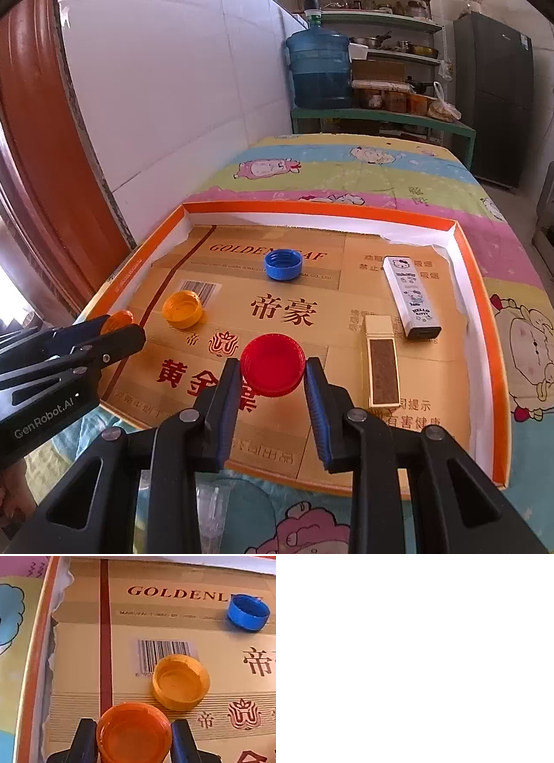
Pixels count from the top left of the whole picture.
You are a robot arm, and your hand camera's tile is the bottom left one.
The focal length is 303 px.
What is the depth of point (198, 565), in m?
0.258
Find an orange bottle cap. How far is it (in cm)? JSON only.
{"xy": [135, 738], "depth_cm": 12.1}
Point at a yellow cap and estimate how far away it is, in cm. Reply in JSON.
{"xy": [180, 680], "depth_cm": 16.2}
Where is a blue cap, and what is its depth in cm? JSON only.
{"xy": [248, 613], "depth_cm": 21.3}
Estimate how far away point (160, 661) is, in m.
0.161
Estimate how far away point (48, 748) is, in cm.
13.8
